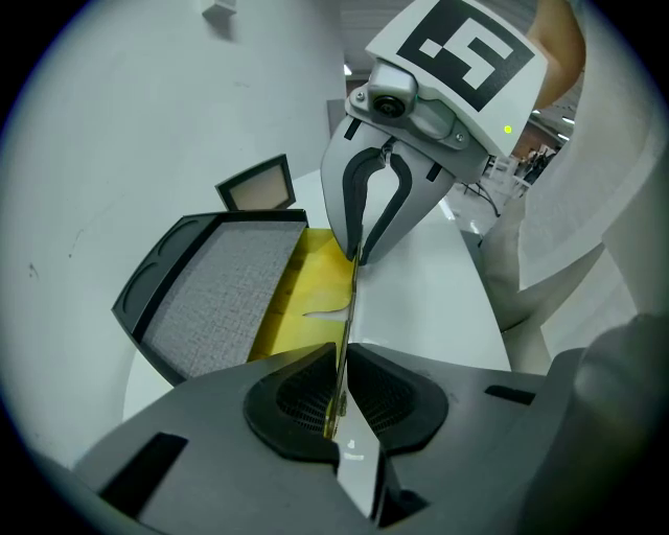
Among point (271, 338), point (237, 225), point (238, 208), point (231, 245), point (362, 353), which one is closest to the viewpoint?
point (362, 353)

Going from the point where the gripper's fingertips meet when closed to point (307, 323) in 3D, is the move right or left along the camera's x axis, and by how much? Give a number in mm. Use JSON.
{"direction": "left", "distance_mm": 40}

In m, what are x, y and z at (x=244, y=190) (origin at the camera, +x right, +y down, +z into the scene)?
(-0.158, -0.131, 0.230)

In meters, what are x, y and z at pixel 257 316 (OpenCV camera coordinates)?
(-0.065, 0.040, 0.118)

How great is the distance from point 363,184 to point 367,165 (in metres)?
0.019

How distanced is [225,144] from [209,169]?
8.7 cm

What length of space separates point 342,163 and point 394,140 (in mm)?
44

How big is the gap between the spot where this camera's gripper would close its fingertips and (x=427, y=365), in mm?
58

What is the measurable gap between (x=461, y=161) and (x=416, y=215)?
54 mm

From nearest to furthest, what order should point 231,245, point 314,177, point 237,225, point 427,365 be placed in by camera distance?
point 427,365 < point 231,245 < point 237,225 < point 314,177

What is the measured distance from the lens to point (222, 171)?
30.1 cm

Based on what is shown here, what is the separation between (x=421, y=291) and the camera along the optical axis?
18.6cm

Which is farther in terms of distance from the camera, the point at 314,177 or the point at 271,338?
the point at 314,177

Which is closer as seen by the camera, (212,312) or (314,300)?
(212,312)

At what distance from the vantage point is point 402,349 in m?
0.145

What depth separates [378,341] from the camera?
0.501ft

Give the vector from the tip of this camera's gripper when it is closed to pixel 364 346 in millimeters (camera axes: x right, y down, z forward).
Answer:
(12, 4, -3)

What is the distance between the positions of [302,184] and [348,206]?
0.350m

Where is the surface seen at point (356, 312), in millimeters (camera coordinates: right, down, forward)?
(23, 52, 175)

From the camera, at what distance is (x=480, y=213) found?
1.551 metres

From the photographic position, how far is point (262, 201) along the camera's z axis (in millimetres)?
271

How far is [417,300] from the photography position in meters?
0.179

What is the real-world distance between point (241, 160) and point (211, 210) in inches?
7.03

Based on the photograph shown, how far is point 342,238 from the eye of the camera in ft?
0.465

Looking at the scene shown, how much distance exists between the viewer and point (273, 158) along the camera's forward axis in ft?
0.825

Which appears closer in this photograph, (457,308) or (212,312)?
(212,312)

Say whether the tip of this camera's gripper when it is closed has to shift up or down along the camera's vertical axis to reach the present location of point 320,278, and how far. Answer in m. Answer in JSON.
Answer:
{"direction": "up", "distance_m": 0.040}
